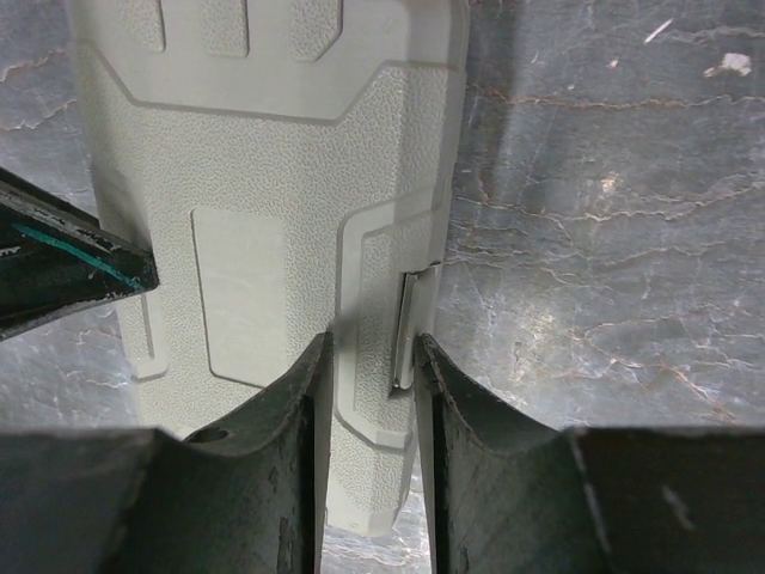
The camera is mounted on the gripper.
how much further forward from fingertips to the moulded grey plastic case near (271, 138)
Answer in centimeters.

Measured along the approach axis, the fingertips are short of the moulded grey plastic case near (271, 138) by 3.3 cm.

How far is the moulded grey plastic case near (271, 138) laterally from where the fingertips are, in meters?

To be in line with the moulded grey plastic case near (271, 138), the fingertips should slide 0.027 m to the left.

